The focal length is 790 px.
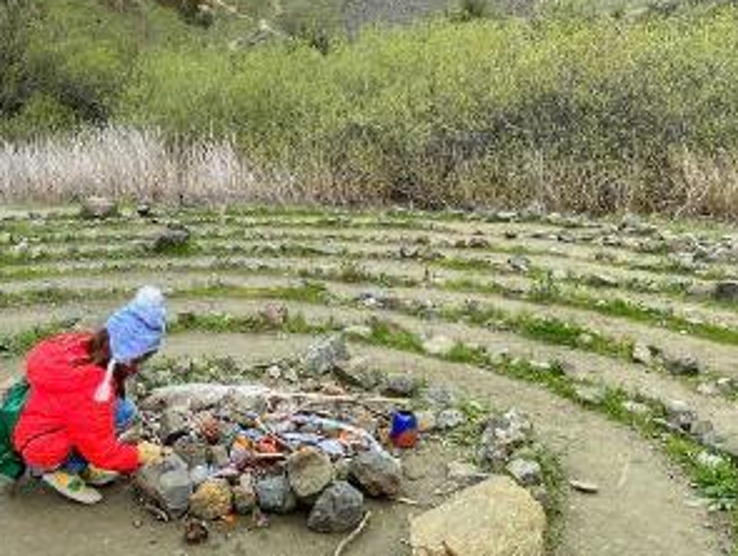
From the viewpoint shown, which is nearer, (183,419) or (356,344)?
(183,419)

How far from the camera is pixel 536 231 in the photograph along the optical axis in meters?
11.2

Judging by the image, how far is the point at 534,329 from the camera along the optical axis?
7.29 meters

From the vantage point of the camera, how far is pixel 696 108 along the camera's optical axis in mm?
13481

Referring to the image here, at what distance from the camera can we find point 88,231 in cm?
1059

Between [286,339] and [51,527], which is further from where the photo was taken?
[286,339]

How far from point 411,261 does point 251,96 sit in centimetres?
817

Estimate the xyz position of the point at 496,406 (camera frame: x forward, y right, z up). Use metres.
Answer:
(5.82, 0.85, -0.88)

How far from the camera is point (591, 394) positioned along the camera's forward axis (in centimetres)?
595

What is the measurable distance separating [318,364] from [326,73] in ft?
37.0

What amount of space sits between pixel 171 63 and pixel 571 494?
17.4 m

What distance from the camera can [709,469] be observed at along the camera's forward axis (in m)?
4.97

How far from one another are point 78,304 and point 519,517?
210 inches

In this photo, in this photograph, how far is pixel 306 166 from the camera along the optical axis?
14.6 metres

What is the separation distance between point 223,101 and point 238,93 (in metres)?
0.36

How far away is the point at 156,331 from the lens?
14.2 ft

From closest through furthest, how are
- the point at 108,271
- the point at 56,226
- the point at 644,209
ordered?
the point at 108,271
the point at 56,226
the point at 644,209

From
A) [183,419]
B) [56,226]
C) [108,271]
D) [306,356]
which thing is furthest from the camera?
[56,226]

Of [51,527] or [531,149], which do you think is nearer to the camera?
[51,527]

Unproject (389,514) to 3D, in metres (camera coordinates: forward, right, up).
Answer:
(4.44, 0.08, -1.27)

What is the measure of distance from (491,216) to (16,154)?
10988 millimetres

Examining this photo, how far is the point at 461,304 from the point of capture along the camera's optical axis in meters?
7.92

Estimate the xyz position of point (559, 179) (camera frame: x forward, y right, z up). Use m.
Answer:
(13.70, 3.07, 1.70)
